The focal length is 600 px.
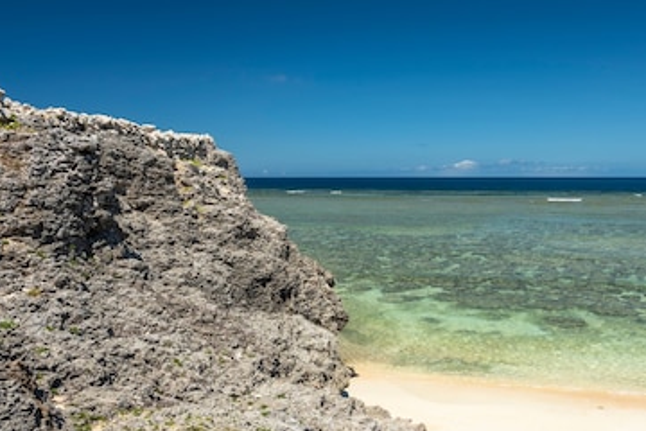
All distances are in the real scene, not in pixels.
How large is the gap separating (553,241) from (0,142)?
4429 centimetres

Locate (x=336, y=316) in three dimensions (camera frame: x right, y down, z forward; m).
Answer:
(0.44, 3.02, 17.91)

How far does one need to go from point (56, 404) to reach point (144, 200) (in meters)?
5.97

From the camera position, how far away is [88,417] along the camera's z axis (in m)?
7.77

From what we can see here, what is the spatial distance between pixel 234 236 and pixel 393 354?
944 centimetres

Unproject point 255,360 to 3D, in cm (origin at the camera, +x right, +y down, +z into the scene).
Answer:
(-112, 249, 1050)

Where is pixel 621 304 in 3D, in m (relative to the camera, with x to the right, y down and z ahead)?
(13.64, 4.07, 26.10)

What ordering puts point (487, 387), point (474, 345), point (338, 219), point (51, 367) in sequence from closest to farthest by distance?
point (51, 367)
point (487, 387)
point (474, 345)
point (338, 219)

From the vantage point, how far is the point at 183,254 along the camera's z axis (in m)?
12.5

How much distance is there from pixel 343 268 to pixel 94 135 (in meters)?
25.0

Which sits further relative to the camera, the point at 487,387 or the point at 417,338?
the point at 417,338

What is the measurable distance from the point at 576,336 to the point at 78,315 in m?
18.7

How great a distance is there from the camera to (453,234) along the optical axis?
53056mm

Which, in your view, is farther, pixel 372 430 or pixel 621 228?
pixel 621 228

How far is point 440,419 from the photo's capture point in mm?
15454

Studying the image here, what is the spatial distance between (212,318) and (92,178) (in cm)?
316

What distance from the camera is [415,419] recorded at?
50.6 ft

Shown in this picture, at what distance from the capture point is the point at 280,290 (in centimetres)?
1411

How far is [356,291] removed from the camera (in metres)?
29.5

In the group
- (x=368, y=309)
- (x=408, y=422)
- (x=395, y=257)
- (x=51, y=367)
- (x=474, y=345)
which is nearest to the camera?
(x=51, y=367)

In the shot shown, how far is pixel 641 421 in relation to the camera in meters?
15.0

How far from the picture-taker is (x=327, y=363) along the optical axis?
12.3m
